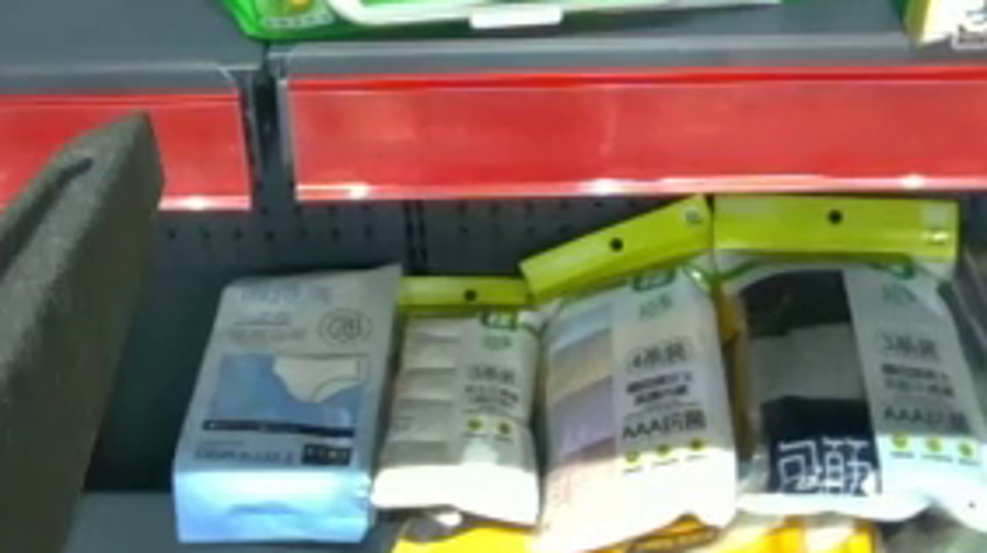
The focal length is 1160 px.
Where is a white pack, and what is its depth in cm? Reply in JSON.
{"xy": [460, 407], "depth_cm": 71.6}
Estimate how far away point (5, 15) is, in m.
0.39
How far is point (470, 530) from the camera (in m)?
0.69
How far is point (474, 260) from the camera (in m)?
0.82
